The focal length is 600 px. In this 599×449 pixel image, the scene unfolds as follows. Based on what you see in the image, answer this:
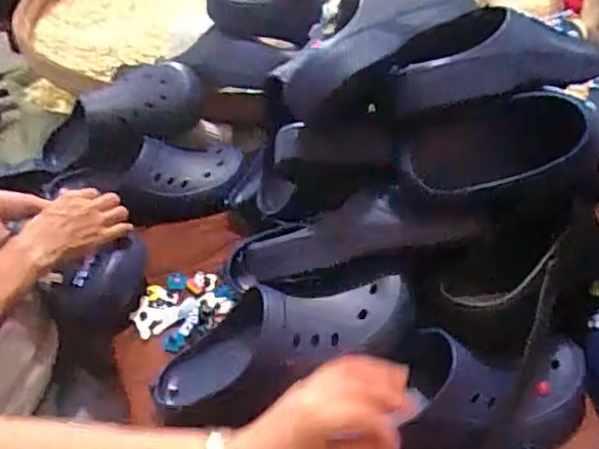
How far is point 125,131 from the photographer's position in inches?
37.81

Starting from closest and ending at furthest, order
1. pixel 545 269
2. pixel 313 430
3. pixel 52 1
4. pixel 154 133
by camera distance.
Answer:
pixel 313 430, pixel 545 269, pixel 154 133, pixel 52 1

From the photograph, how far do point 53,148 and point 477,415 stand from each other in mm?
782

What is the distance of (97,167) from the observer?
0.98 metres

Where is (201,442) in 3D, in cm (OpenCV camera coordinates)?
(-7.1, 15.9, 43.5)

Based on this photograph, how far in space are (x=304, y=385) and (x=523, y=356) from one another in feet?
0.77

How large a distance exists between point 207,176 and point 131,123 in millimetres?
136

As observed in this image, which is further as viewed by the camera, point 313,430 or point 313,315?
point 313,315

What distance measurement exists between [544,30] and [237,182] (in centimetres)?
46.7

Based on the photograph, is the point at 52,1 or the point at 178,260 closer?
the point at 178,260

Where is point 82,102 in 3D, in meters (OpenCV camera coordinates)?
(-0.321, -0.179, 0.959)

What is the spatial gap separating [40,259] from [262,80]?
0.47 metres

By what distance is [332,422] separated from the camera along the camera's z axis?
16.08 inches

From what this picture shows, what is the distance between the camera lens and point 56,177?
105.6cm

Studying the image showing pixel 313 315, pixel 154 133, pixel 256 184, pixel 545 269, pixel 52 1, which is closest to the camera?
pixel 545 269

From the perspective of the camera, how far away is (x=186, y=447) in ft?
1.42

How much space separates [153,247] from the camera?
104.4 cm

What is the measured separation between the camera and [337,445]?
16.00 inches

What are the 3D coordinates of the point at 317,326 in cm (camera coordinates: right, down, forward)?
(1.9, 10.2, 59.0)

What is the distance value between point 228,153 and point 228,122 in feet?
0.26

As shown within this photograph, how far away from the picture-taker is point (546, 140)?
555 millimetres

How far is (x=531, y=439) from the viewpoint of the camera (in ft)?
1.80

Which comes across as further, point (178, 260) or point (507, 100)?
point (178, 260)
